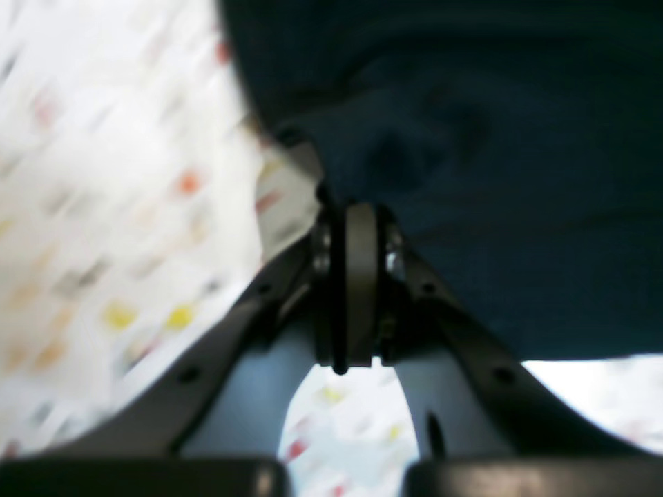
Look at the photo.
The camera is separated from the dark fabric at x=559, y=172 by 7 in.
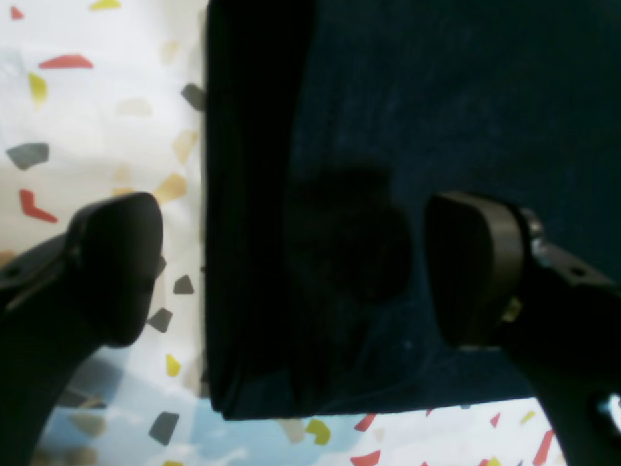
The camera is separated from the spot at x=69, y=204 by 4 in.
